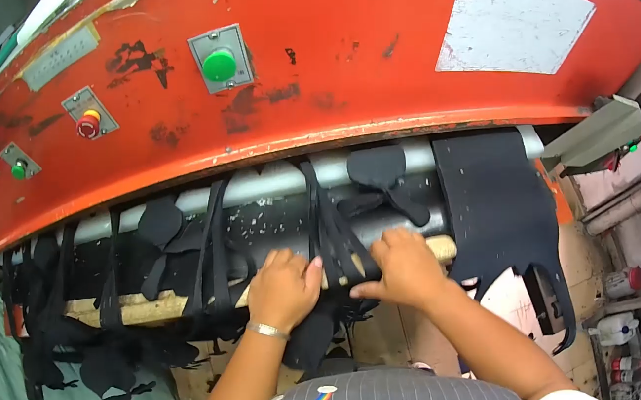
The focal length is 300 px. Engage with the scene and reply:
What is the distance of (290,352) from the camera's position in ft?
1.231

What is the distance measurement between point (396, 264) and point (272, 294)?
0.168 m

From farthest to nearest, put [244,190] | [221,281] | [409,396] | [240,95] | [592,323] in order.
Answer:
[592,323] → [244,190] → [221,281] → [240,95] → [409,396]

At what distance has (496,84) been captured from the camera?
0.408m

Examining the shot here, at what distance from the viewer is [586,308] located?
119.9 centimetres

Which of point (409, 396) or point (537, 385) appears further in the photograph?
point (537, 385)

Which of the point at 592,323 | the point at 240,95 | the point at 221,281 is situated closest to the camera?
the point at 240,95

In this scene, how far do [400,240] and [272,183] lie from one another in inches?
9.71

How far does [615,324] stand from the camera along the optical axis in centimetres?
98.7

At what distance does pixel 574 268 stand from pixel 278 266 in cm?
188.6

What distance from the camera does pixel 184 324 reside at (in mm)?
436

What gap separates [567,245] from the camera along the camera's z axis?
1437 millimetres

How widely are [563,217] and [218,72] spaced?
2.000 metres

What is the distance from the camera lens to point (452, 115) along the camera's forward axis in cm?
45.8

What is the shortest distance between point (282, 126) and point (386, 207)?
22.4 centimetres

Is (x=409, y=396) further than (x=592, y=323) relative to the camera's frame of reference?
No

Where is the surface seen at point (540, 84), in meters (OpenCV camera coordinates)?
(0.375, -0.218, 0.404)

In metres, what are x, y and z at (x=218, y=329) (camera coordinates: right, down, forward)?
(-0.184, 0.215, 0.467)

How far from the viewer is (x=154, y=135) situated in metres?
0.399

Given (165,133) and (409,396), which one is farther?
(165,133)

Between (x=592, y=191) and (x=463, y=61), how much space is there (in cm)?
168.6

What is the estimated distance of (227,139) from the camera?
459mm

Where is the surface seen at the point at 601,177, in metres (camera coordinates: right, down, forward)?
(1.573, -0.168, 1.168)
